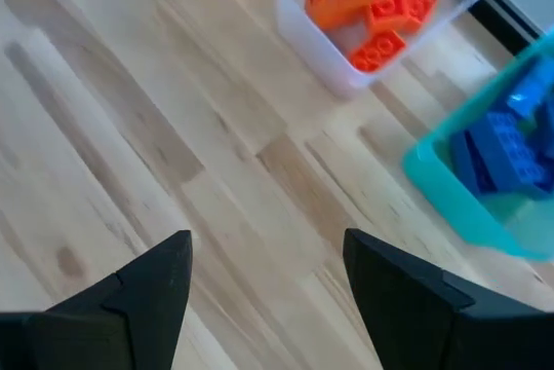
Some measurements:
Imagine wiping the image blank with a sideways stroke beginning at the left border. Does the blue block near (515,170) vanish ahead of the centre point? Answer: no
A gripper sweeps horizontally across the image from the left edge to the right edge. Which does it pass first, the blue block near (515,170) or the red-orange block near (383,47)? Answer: the red-orange block
